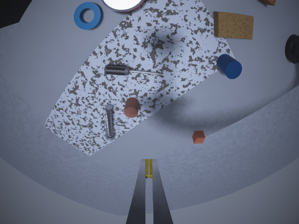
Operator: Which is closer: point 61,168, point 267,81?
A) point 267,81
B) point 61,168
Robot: A
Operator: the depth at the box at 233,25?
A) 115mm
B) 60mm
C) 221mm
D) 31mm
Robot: C
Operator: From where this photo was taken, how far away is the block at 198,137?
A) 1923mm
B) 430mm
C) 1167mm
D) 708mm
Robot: B
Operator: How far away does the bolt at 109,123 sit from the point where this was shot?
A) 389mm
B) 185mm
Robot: A
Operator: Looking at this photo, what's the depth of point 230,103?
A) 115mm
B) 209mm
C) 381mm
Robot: C
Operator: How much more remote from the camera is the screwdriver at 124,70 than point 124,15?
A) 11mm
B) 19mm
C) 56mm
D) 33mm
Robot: C
